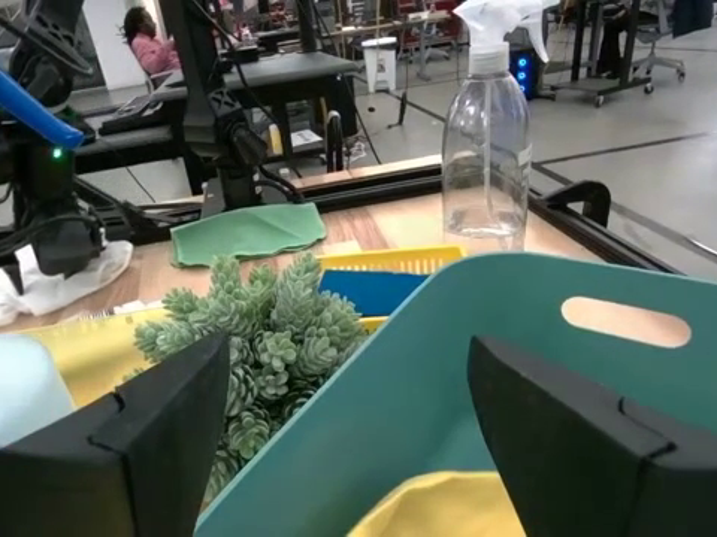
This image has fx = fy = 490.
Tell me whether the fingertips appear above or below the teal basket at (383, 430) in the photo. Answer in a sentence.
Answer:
The fingertips appear above the teal basket at (383, 430) in the photo.
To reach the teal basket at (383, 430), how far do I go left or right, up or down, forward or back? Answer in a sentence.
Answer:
Expressed in the hand's own frame, the displacement to the teal basket at (383, 430) is 29 mm to the right, 108 mm down and 109 mm forward.
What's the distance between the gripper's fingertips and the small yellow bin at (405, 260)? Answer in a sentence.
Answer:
The small yellow bin at (405, 260) lies roughly 348 mm from the fingertips.
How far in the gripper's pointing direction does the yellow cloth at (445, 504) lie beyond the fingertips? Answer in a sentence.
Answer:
The gripper's remaining advance to be level with the yellow cloth at (445, 504) is 70 mm.
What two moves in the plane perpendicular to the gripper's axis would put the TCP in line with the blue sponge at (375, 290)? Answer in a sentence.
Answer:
In the gripper's frame, pointing the fingers straight at the blue sponge at (375, 290) calls for a shift of 47 mm to the right and 100 mm down.
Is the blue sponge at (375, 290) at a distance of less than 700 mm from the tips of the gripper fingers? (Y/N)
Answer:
Y.
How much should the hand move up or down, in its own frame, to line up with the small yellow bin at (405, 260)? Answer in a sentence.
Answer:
The up/down move of the end effector in its own frame that lines it up with the small yellow bin at (405, 260) is 91 mm down.
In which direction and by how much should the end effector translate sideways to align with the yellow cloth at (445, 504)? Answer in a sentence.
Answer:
Lining my fingers up with the yellow cloth at (445, 504) takes a sideways move of 52 mm to the right.
